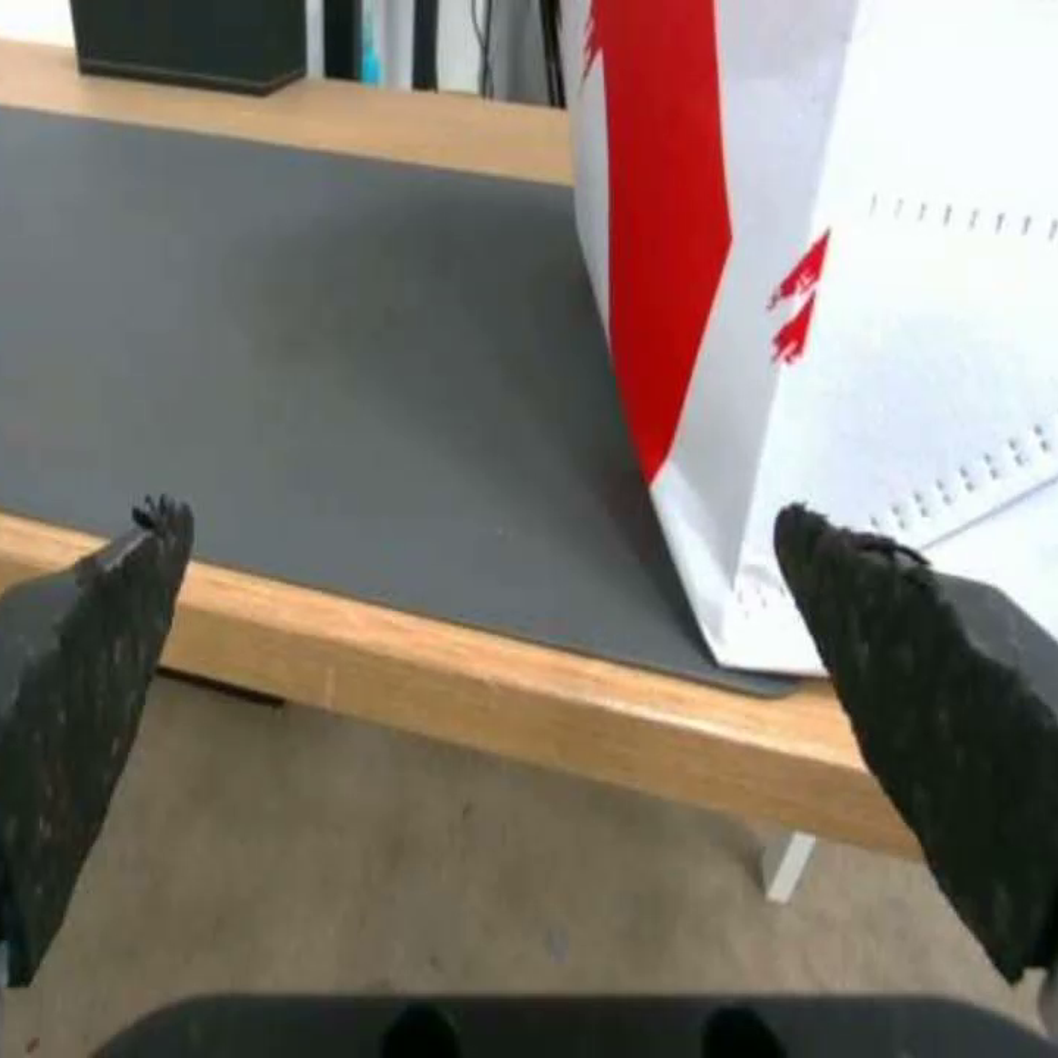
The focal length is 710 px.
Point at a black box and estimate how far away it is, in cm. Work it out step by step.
Location: (234, 46)
Edges: (77, 47), (304, 47)
Size in the image = 304 − 77 = 227 px
Real size ≈ 22.6 cm
Distance from the camera = focal length × real size ÷ size in the image = 710 × 22.6 ÷ 227 = 70.7 cm
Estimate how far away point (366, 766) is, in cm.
115.8
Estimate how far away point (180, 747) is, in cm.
115.7
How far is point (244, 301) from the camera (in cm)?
37.6
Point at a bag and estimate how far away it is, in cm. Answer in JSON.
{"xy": [855, 207], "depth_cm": 17.1}
